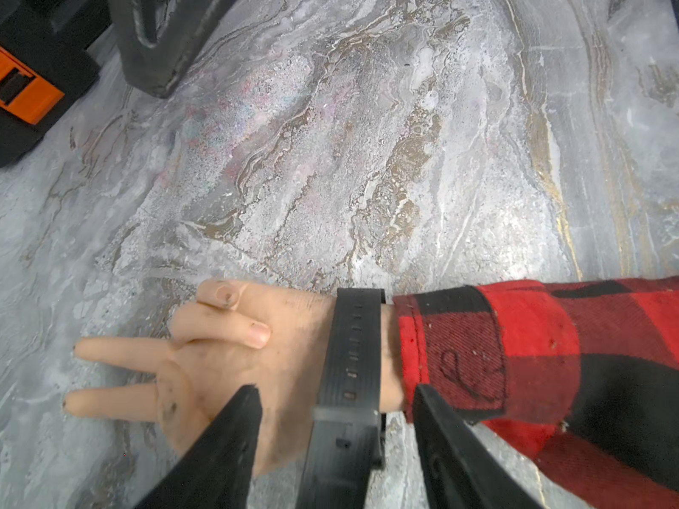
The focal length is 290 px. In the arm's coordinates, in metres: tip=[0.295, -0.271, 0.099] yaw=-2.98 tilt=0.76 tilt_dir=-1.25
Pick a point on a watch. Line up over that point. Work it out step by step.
Watch: at (344, 453)
Spot straight below the gripper: (337, 402)
Offset right in the picture ≈ 0.003 m
Offset up in the picture ≈ -0.013 m
Picture right, in the arm's axes = (cos(yaw), sin(yaw)) = (cos(-2.98), sin(-2.98)) = (-0.987, -0.161)
Picture up, in the arm's axes = (-sin(yaw), cos(yaw)) = (0.161, -0.987)
Move = offset right · picture right + offset up · picture up = 0.003 · (-0.987, -0.161) + (-0.013) · (0.161, -0.987) = (-0.005, 0.012) m
Target = tip + move = (0.295, -0.271) + (-0.005, 0.012) = (0.290, -0.259) m
Distance to move = √((-0.005)² + 0.012²) = 0.013 m
Lined up already (within 0.02 m)? 0.013 < 0.02, so yes
